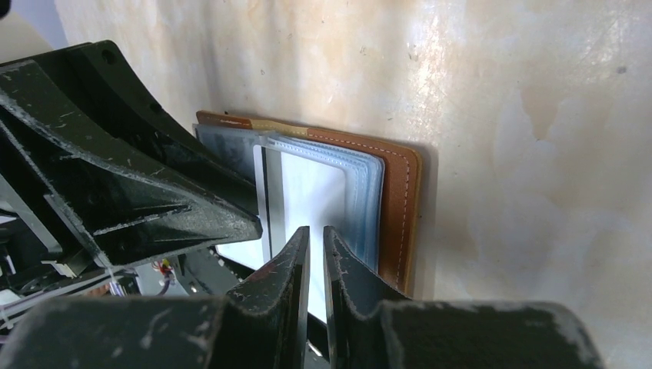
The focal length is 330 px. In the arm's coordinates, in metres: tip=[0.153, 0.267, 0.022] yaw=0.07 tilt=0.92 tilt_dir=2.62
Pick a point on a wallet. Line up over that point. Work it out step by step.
Wallet: at (401, 159)
Where the gripper would land: (323, 229)
Gap right in the picture ≈ 0.035 m
Gap up in the picture ≈ 0.042 m
Picture right, in the arm's axes = (cos(yaw), sin(yaw)) = (cos(0.07), sin(0.07)) = (0.998, 0.070)
Picture up, in the arm's axes = (-sin(yaw), cos(yaw)) = (-0.070, 0.998)
Move = gap right × picture right + gap up × picture up = 0.035 × (0.998, 0.070) + 0.042 × (-0.070, 0.998) = (0.032, 0.044) m
New position = tip + move = (0.153, 0.267) + (0.032, 0.044) = (0.185, 0.311) m
Distance to move = √(0.032² + 0.044²) = 0.054 m
Lined up before moving (within 0.02 m)? 0.054 ≥ 0.02, so no
